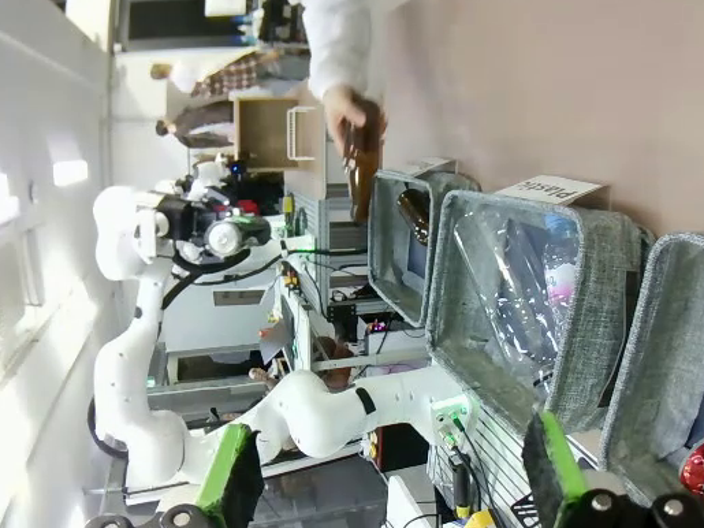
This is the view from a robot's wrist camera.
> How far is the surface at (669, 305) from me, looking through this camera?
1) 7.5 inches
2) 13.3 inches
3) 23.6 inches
2) 13.3 inches
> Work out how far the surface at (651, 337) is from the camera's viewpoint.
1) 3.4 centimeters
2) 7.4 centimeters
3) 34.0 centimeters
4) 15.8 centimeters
3) 34.0 centimeters
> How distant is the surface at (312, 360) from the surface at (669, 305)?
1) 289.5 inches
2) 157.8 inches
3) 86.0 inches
3) 86.0 inches
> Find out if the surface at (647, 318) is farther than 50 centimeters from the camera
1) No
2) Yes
1) No
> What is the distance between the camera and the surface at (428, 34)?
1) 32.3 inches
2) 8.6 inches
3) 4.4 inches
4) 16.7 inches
1) 32.3 inches
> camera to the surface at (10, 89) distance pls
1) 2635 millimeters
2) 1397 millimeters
1) 2635 millimeters
